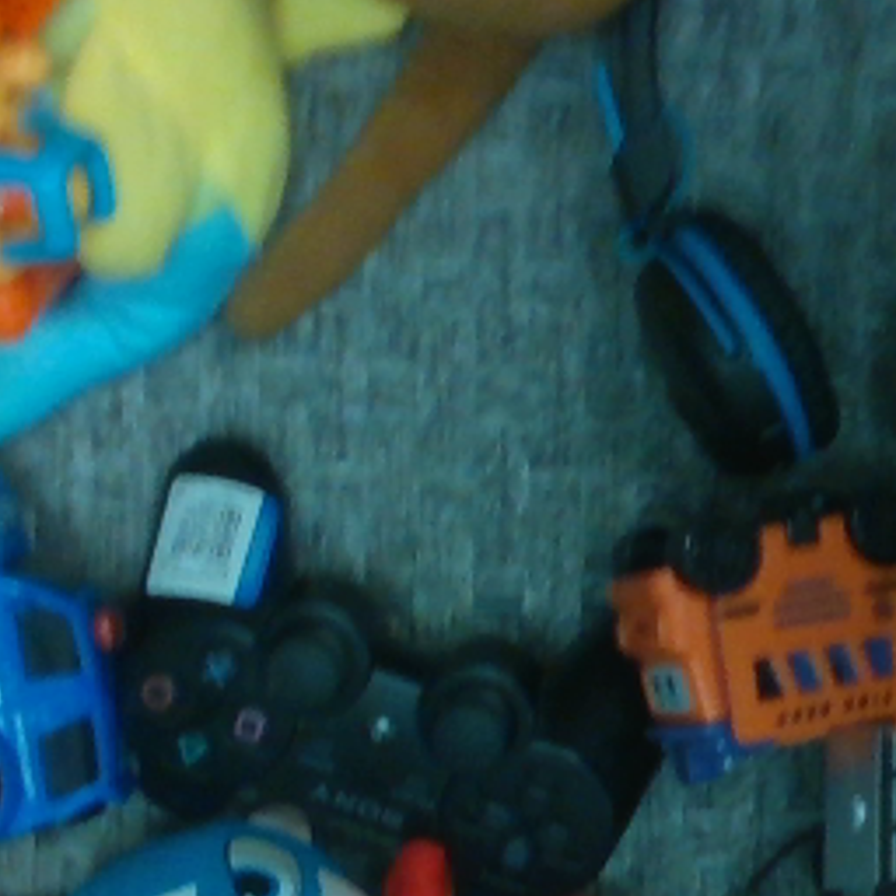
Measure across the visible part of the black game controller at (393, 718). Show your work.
True size ≈ 14.5 cm
Opposite edges: (139, 613), (630, 817)
Apparent size = √((630 − 139)² + (817 − 613)²) = 532 px
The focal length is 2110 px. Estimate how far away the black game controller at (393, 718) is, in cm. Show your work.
Depth = focal length × true size / apparent size = 2110 × 14.5 / 532 = 57.5 cm
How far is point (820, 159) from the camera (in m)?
0.59
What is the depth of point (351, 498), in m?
0.60
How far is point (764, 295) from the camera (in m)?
0.54
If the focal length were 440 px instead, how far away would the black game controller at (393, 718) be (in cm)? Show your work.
Depth = focal length × true size / apparent size = 440 × 14.5 / 532 = 12.0 cm
